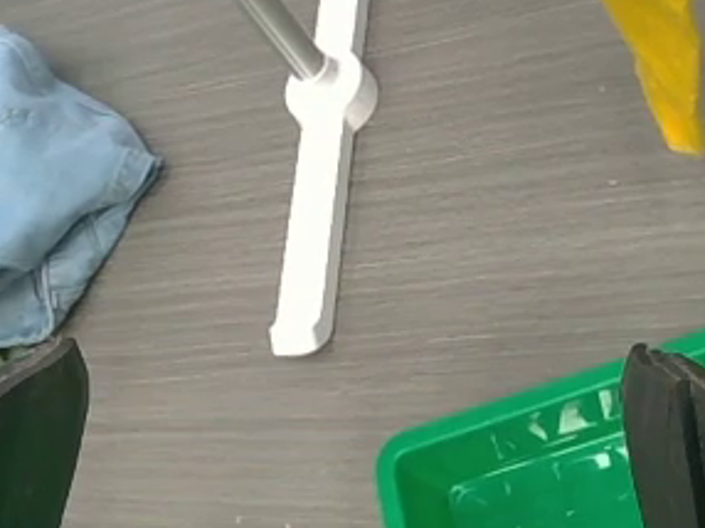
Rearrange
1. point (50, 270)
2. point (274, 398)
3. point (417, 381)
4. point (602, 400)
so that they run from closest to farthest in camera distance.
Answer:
point (602, 400), point (417, 381), point (274, 398), point (50, 270)

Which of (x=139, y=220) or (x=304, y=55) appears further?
(x=139, y=220)

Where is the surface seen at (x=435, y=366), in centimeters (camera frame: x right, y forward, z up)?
(4.7, 54.5, -5.8)

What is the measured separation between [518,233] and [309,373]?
15.0 cm

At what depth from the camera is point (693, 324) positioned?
1.596 feet

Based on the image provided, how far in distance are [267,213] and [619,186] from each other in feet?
0.770

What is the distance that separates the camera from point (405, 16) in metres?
0.662

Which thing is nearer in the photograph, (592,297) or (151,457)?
(592,297)

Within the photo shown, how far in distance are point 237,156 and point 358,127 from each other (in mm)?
97

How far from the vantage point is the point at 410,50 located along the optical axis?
0.648 metres

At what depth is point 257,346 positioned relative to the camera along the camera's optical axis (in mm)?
608

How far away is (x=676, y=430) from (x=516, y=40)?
1.676 feet

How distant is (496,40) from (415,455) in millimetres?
287

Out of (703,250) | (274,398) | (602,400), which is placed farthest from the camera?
(274,398)

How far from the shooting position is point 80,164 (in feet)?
2.230

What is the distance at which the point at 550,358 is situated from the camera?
1.690 feet

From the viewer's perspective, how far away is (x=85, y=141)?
0.692 metres

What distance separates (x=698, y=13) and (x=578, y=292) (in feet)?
0.601

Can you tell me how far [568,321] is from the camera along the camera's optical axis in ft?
1.702

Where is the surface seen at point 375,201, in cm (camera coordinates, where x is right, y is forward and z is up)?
(1.5, 61.0, 4.0)

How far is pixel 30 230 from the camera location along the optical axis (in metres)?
0.666

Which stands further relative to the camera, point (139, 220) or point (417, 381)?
point (139, 220)

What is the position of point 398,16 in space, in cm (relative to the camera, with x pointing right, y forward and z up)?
(3.2, 66.6, 17.1)
